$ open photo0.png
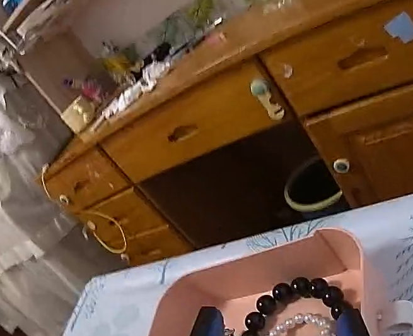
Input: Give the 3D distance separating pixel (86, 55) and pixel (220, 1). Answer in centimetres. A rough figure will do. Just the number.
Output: 70
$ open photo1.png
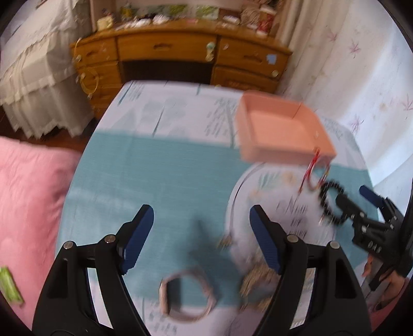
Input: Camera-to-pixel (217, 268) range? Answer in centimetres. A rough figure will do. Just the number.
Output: 16
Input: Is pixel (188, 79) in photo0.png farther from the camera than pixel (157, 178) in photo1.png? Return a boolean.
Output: true
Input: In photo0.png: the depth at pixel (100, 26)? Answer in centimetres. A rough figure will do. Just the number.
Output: 163
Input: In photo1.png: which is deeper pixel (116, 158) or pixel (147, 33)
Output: pixel (147, 33)
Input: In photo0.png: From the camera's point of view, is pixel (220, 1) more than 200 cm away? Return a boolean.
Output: false
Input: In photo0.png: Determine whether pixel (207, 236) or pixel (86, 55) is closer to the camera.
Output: pixel (207, 236)
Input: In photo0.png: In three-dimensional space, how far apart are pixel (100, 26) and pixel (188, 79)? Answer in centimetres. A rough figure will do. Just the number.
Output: 95
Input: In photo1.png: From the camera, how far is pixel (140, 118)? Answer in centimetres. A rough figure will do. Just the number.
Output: 27
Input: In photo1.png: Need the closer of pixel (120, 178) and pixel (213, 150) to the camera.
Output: pixel (120, 178)
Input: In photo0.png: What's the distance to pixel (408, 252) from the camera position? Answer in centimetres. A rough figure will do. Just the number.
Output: 27
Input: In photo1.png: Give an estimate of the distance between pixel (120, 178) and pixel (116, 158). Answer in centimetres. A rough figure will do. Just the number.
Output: 4
